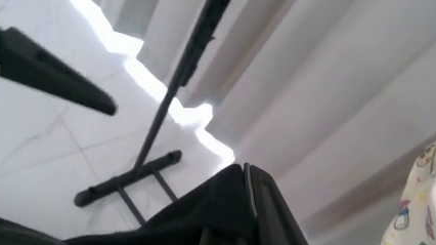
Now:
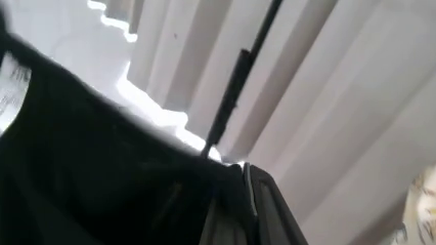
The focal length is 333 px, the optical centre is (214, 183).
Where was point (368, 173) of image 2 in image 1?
[357, 131]
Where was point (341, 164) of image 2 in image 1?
[327, 117]
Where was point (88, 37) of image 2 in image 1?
out of view
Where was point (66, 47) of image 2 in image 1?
out of view
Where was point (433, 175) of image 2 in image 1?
out of view
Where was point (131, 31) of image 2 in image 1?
out of view
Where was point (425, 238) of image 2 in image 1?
out of view
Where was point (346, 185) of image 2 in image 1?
[329, 141]
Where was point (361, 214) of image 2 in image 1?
[341, 176]
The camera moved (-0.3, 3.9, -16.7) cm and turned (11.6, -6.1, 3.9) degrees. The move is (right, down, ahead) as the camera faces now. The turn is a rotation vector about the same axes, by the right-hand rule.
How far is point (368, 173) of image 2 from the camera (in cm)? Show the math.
In image 1: (357, 131)
Lens distortion: small
With the camera's turn undone = (357, 131) rotated by (-11.6, 6.1, -3.9) degrees = (397, 187)
Shift in x = 397 - 368 = 29 px
Pixels from centre = 397 - 214 = 183 px
Depth = (focal length × move right - pixels from centre × move ahead) / shift = (333 × (-0.3) - 183 × (-16.7)) / 29 = (-99.9 - (-3056.1)) / 29 = 2956.2 / 29 = 101.9 cm
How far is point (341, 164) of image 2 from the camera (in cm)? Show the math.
In image 1: (327, 117)
Lens distortion: small
With the camera's turn undone = (327, 117) rotated by (-11.6, 6.1, -3.9) degrees = (363, 175)
Shift in x = 363 - 341 = 22 px
Pixels from centre = 363 - 214 = 149 px
Depth = (focal length × move right - pixels from centre × move ahead) / shift = (333 × (-0.3) - 149 × (-16.7)) / 22 = (-99.9 - (-2488.3)) / 22 = 2388.4 / 22 = 108.6 cm
